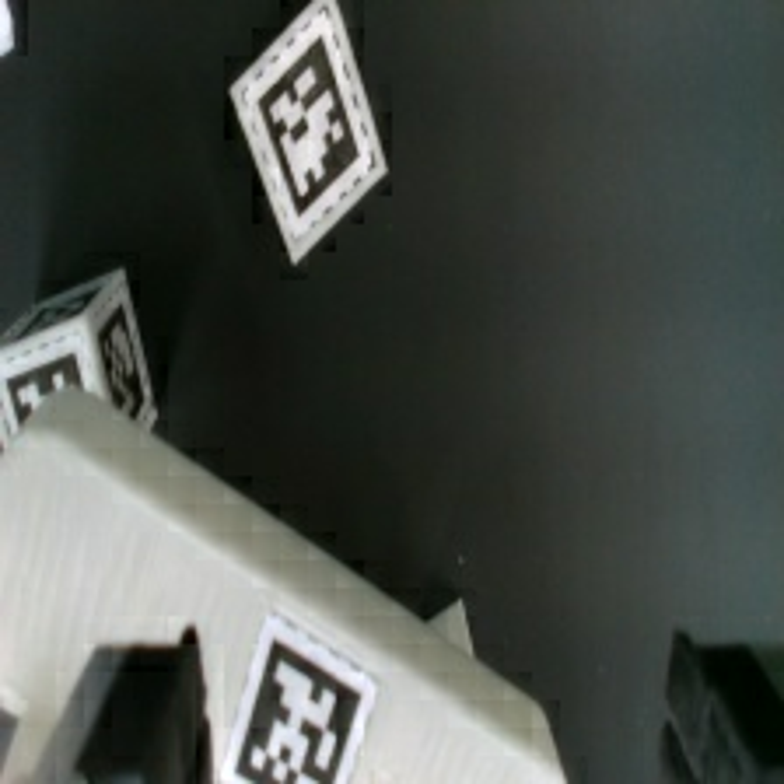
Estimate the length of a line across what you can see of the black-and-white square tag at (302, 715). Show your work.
Physical span ≈ 2.5 cm
Endpoints: (242, 697), (363, 733)
Span in the image = √((363 − 242)² + (733 − 697)²) = 126 px
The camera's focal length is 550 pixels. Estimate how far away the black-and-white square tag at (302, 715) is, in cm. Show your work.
Distance = focal length × physical span / span in the image = 550 × 2.5 / 126 = 10.9 cm
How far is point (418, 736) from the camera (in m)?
0.12
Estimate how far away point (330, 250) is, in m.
0.18
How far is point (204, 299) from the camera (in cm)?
18.3
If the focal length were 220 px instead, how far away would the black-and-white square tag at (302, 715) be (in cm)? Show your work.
Distance = focal length × physical span / span in the image = 220 × 2.5 / 126 = 4.4 cm
